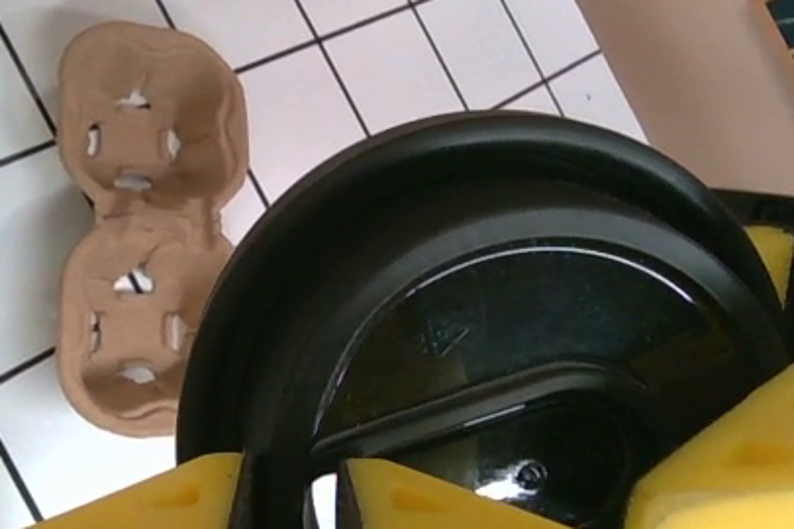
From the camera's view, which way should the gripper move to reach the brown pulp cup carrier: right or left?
left
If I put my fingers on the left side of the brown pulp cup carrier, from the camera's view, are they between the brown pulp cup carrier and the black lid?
no
